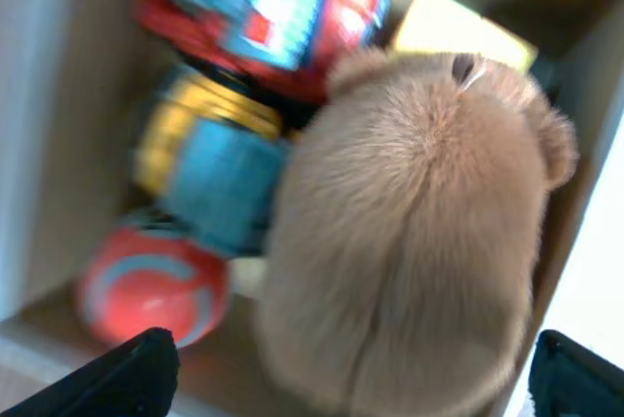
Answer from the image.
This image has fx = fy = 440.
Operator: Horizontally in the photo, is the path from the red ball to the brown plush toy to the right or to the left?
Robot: right
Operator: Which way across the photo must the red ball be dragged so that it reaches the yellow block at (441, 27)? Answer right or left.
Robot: right
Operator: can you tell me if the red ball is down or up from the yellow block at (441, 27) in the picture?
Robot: down
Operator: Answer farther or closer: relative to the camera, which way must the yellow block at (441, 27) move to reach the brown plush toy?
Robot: closer
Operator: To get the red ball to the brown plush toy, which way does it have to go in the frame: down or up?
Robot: up
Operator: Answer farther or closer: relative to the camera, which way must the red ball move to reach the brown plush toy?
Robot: closer
